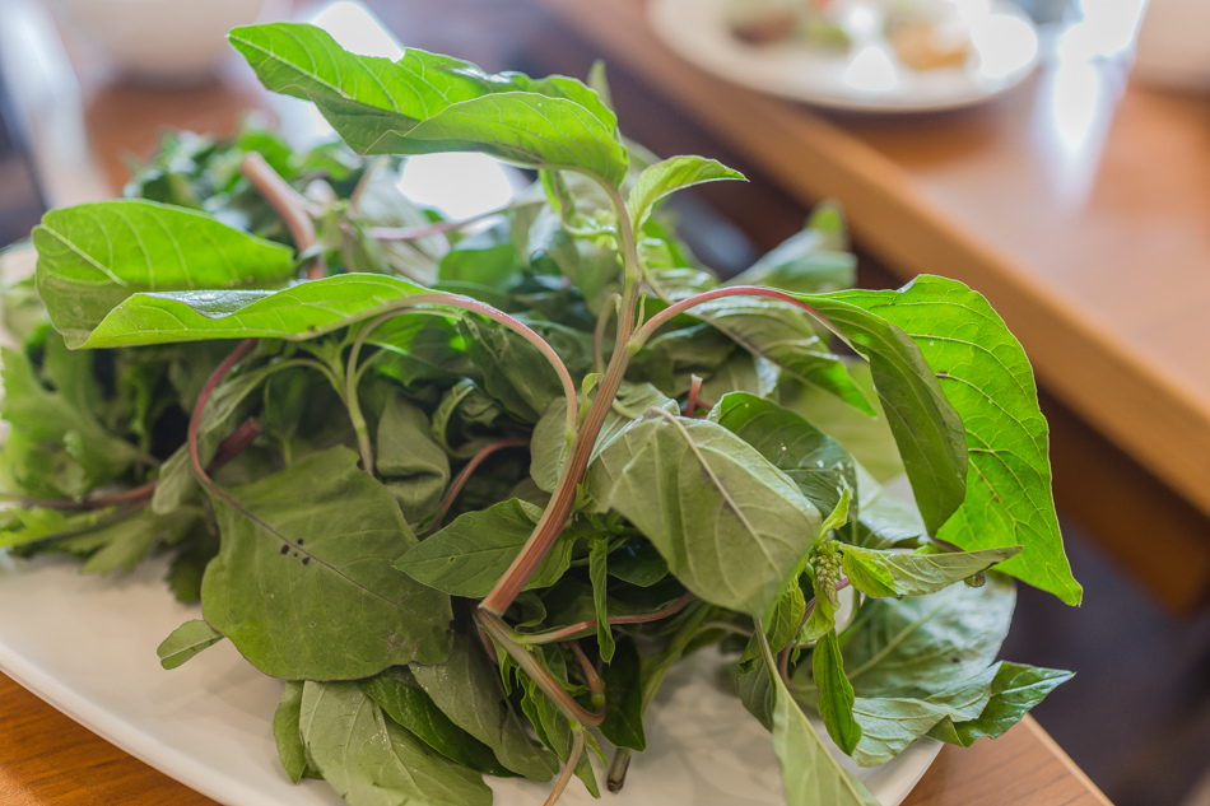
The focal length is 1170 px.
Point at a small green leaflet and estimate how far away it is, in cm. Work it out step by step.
Location: (436, 103)
Endpoints: (229, 38), (623, 149)
Span in pixels = √((623 - 229)² + (149 - 38)²) = 409 px
True span ≈ 7.8 cm
Distance = focal length × true span / span in pixels = 1170 × 7.8 / 409 = 22.3 cm
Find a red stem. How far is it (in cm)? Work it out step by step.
Location: (610, 622)
Endpoints: (524, 642), (692, 599)
Span in pixels = √((692 - 524)² + (642 - 599)²) = 173 px
True span ≈ 3.4 cm
Distance = focal length × true span / span in pixels = 1170 × 3.4 / 173 = 23.0 cm
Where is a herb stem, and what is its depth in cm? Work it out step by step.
Location: (582, 434)
Endpoints: (498, 614), (624, 201)
Span in pixels = √((624 - 498)² + (614 - 201)²) = 432 px
True span ≈ 8.1 cm
Distance = focal length × true span / span in pixels = 1170 × 8.1 / 432 = 21.9 cm
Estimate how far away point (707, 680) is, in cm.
26.1
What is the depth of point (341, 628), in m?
0.235
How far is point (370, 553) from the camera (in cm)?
23.9
